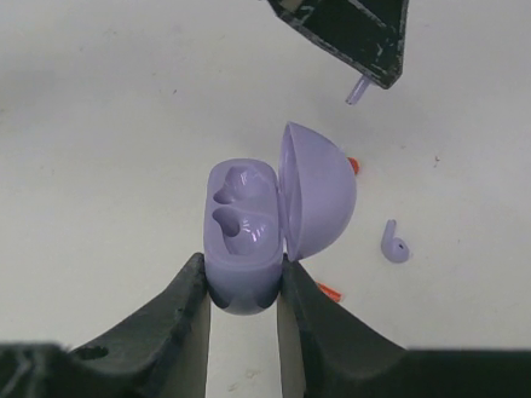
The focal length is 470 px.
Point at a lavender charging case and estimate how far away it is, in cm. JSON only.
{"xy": [257, 208], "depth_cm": 12.6}
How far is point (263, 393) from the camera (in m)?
0.274
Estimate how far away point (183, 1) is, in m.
0.523
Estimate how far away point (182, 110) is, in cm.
42.0
